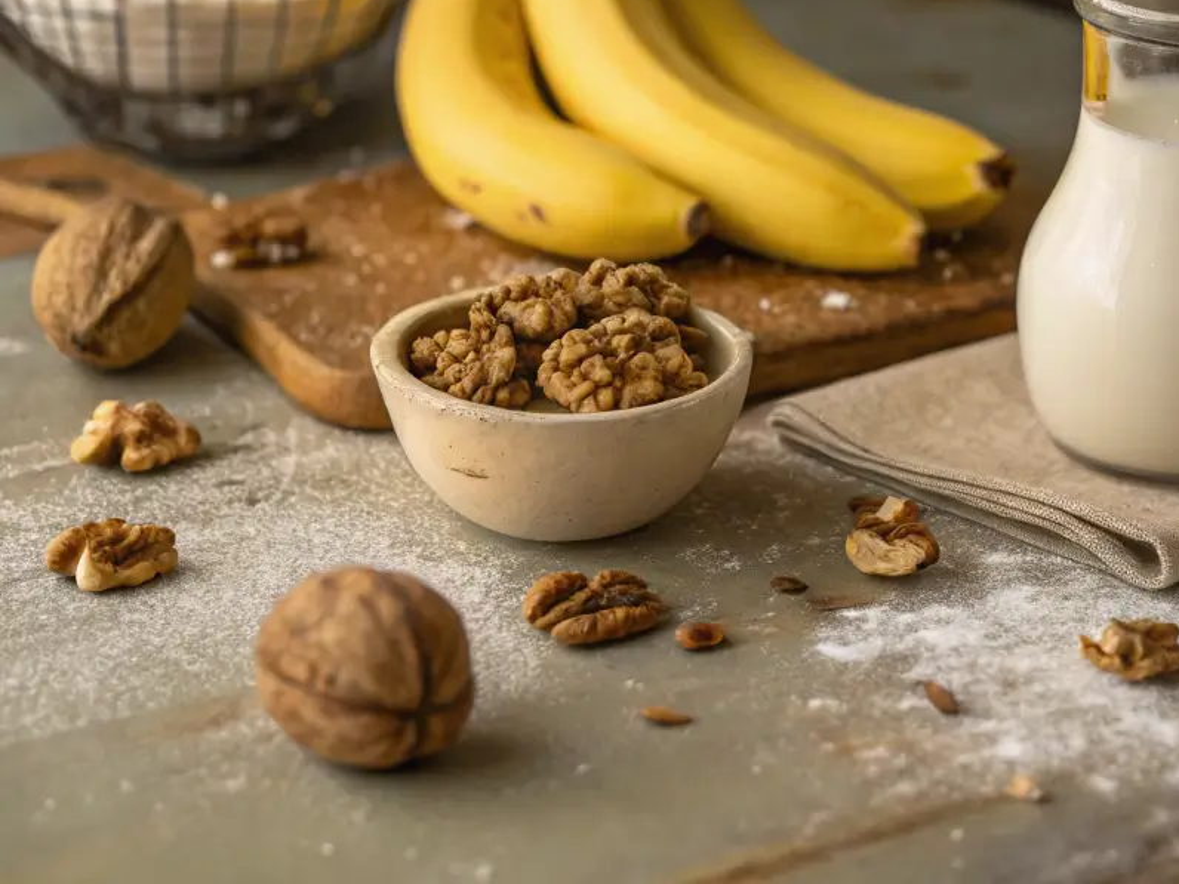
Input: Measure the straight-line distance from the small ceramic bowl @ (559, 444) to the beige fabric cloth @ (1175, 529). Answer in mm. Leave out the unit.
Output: 159
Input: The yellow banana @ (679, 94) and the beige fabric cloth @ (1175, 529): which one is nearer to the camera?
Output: beige fabric cloth
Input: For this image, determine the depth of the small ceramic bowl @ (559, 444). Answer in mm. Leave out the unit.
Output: 743
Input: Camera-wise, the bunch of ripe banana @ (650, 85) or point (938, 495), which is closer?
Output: point (938, 495)
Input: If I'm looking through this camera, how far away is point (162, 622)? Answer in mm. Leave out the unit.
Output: 733
